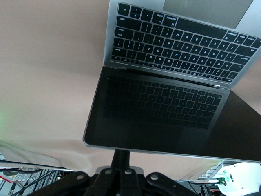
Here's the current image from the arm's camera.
<question>How far is the screen @ (163, 114) from where the picture was taken?</question>
<answer>The distance between the lens and the screen @ (163, 114) is 22.3 cm.</answer>
<question>Could you estimate how far point (109, 107) is from the camera?</question>
<answer>From the viewpoint of this photo, point (109, 107) is 21.1 cm away.</answer>
<question>Need to know how much deeper point (212, 45) is than point (188, 11).</question>
<answer>Point (212, 45) is farther from the camera than point (188, 11) by 4.0 cm.</answer>
